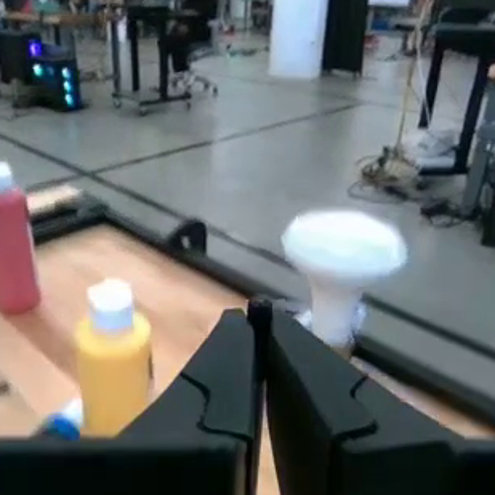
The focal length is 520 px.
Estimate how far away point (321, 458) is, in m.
0.066
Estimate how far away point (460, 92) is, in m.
3.653
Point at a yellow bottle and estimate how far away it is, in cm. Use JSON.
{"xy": [114, 330], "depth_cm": 32.1}
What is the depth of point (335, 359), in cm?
8.2
